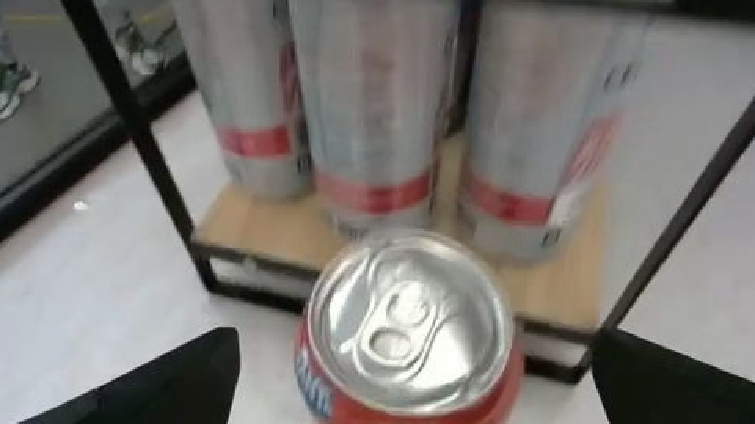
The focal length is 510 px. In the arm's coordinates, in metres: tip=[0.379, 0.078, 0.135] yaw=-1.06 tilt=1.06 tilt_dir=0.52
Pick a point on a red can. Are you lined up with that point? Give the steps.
Red can: pixel (407, 382)
Spot straight below the gripper: (409, 378)
Offset right in the image: about 0.000 m
Offset up in the image: about -0.001 m
Image right, in the arm's axes = (cos(yaw), sin(yaw)) = (cos(-1.06), sin(-1.06)) = (0.489, -0.872)
Image up, in the arm's axes = (-sin(yaw), cos(yaw)) = (0.872, 0.489)
Move = offset right * image right + offset up * image up = 0.000 * (0.489, -0.872) + (-0.001) * (0.872, 0.489) = (-0.001, 0.000) m
New position = tip + move = (0.379, 0.078) + (-0.001, 0.000) = (0.378, 0.078) m
Length of the move = sqrt((-0.001)^2 + 0.000^2) = 0.001 m
Lined up (within 0.02 m)? 0.001 < 0.02, so yes
